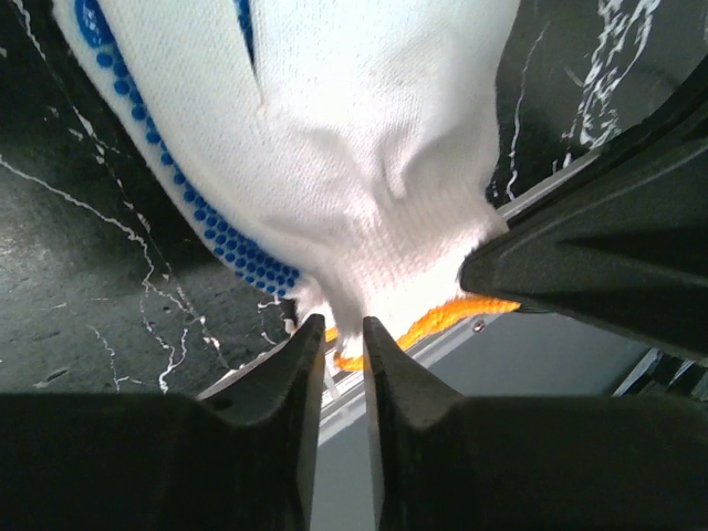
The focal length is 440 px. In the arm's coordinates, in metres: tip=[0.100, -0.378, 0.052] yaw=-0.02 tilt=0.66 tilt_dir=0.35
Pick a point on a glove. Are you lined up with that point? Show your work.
Glove: at (365, 166)
Where the gripper would land if lowered straight down: (343, 323)
Offset right in the image ≈ 0.025 m
Offset up in the image ≈ 0.044 m
Image right, in the arm's axes = (cos(yaw), sin(yaw)) = (cos(-0.02), sin(-0.02)) = (1.000, -0.020)
Image up, in the arm's axes = (-sin(yaw), cos(yaw)) = (0.020, 1.000)
Move = offset right × image right + offset up × image up = 0.025 × (1.000, -0.020) + 0.044 × (0.020, 1.000) = (0.026, 0.043) m
Target = tip + move = (0.100, -0.378) + (0.026, 0.043) = (0.126, -0.335) m
Length of the move = √(0.026² + 0.043²) = 0.050 m
Lined up (within 0.02 m)? 0.050 ≥ 0.02, so no
